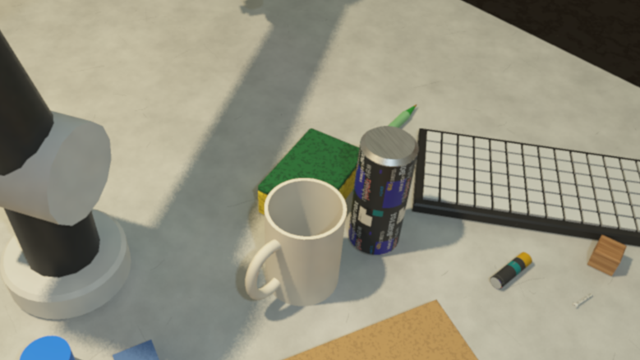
Let me know how far beyond point <136, 350> the battery near <510, 270> sits along the viewing direction.
A) 88 mm
B) 61 mm
C) 29 mm
D) 42 mm
A)

So how far away from us is the mug near <299, 257> in this picture?
A) 905 mm
B) 548 mm
B)

Distance of the can near <381, 189> from the lens?
A) 264 mm
B) 390 mm
C) 575 mm
C)

How far is the keyboard near <550, 190> from where the picture was taken?
A) 703 mm
B) 330 mm
C) 1499 mm
A)

Work out how far the can near <381, 189> is from the mug near <299, 257>.
A) 97 mm
B) 156 mm
C) 250 mm
D) 400 mm
A)

From where this photo was taken, how far away is point <345, 191>?
A) 1082 mm
B) 684 mm
C) 1714 mm
D) 2713 mm
B)

So how far away from us is point <564, 234> in this picture?
A) 6427 mm
B) 3036 mm
C) 677 mm
D) 1434 mm
C)

